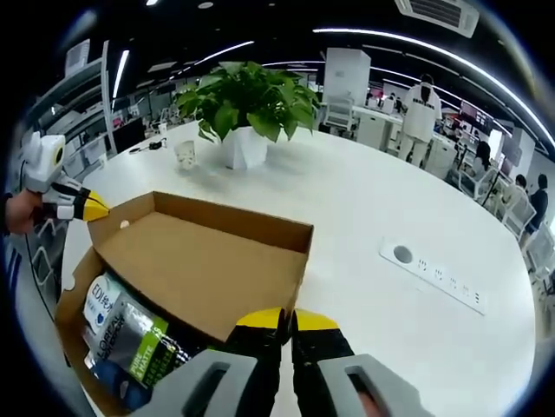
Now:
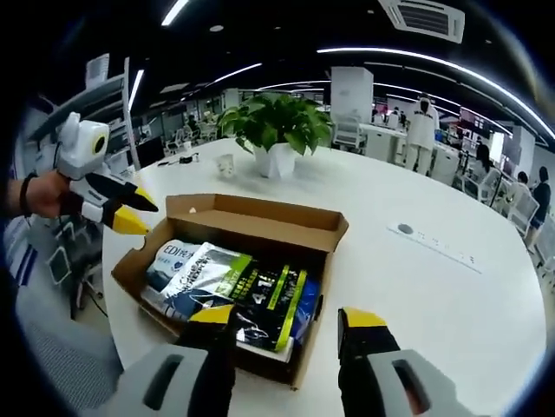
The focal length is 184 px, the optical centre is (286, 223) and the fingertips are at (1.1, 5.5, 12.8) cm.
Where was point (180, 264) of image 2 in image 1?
[102, 318]
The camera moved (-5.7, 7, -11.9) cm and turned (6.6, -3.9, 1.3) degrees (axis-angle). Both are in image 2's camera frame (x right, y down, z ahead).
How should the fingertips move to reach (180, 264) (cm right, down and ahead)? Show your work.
Match in image 1: (102, 318)
Lens distortion: too large to triangulate
Depth ≈ 22.7 cm
Right of the camera ≈ -15.2 cm
Down from the camera ≈ 5.8 cm
From the fingertips = (right, down, depth) - fingertips = (-15.2, 5.8, 22.7) - (1.1, 5.5, 12.8) = (-16.3, 0.3, 9.9) cm
Between the fingers? no
